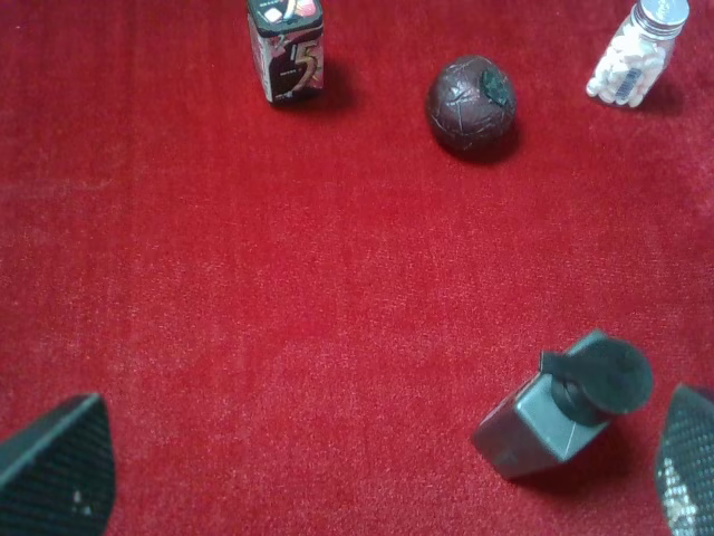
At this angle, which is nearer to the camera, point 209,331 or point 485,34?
point 209,331

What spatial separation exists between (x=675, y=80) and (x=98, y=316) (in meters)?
0.441

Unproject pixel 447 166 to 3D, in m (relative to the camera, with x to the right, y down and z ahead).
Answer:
(0.059, -0.073, 0.471)

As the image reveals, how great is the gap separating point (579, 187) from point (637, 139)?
6.2 cm

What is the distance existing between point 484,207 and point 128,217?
9.29 inches

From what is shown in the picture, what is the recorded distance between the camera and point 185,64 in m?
0.487

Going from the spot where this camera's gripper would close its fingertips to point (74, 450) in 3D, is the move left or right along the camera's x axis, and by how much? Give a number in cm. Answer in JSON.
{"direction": "left", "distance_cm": 4.9}

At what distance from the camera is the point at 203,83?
0.482m

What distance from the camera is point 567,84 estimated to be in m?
0.504

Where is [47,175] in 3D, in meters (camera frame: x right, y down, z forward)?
(-0.207, -0.063, 0.448)

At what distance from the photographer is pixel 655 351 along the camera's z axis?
433mm

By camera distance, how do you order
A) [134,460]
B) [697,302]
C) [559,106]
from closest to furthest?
1. [134,460]
2. [697,302]
3. [559,106]

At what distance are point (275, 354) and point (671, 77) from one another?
1.180ft

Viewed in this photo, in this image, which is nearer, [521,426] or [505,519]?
[521,426]

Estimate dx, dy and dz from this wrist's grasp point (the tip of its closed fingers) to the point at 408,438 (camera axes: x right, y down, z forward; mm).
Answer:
(24, 69, 279)

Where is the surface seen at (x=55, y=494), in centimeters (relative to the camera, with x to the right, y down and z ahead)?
(-4.7, 3.4, 10.4)

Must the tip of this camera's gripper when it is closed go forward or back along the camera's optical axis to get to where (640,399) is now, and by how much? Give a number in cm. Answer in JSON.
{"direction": "forward", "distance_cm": 15.8}

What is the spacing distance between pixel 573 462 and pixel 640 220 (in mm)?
173

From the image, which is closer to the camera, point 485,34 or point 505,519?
point 505,519

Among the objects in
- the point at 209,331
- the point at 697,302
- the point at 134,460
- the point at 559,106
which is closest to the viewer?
the point at 134,460

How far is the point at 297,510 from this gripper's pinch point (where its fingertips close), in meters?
0.284

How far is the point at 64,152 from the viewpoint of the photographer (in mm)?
455

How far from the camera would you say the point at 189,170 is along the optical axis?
456mm

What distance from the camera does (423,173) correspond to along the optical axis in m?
0.468

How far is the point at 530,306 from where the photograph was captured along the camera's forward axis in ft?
1.437

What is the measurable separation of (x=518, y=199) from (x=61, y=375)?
1.021 feet

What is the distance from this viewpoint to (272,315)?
1.391ft
